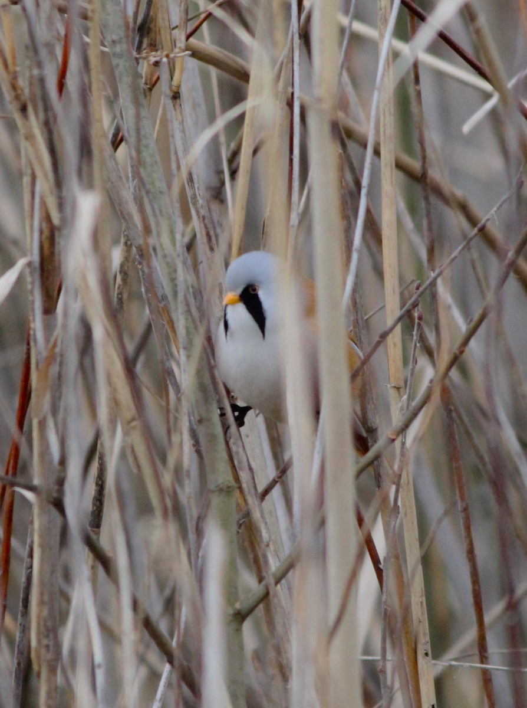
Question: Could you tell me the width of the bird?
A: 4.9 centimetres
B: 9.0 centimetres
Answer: A

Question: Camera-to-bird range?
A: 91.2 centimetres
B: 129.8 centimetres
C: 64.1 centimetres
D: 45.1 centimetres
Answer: D

